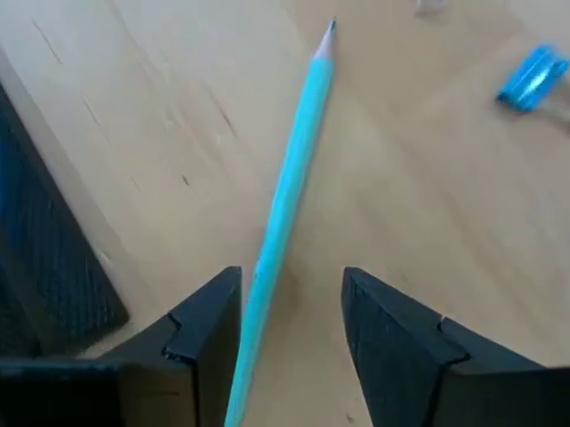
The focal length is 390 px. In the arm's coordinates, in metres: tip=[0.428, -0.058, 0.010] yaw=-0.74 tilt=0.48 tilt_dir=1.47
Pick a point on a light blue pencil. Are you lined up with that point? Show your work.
Light blue pencil: at (309, 113)
Spot straight below the gripper: (304, 277)
Offset right in the picture ≈ 0.003 m
Offset up in the picture ≈ 0.052 m
Picture right, in the arm's axes = (cos(yaw), sin(yaw)) = (cos(-0.74), sin(-0.74)) = (0.738, -0.674)
Picture up, in the arm's axes = (-sin(yaw), cos(yaw)) = (0.674, 0.738)
Move = offset right * picture right + offset up * picture up = 0.003 * (0.738, -0.674) + 0.052 * (0.674, 0.738) = (0.037, 0.036) m
Goal = tip + move = (0.428, -0.058) + (0.037, 0.036) = (0.465, -0.022) m
Length of the move = sqrt(0.037^2 + 0.036^2) = 0.052 m
Lined up (within 0.02 m)? 0.052 >= 0.02, so no
